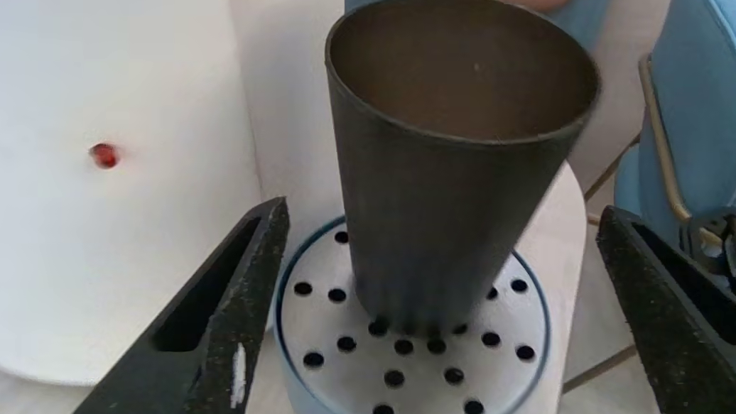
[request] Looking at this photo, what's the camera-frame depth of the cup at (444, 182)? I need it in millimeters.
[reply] 116 millimeters
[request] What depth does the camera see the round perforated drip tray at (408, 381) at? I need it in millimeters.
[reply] 181 millimeters
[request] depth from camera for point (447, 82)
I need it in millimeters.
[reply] 167 millimeters
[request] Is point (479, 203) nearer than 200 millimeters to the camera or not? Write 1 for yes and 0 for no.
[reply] 1
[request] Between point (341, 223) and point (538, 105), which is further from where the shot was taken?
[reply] Point (341, 223)
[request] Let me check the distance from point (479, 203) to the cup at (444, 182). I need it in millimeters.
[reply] 13 millimeters
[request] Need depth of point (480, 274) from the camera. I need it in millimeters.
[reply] 157 millimeters
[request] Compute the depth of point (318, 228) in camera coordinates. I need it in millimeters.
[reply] 248 millimeters
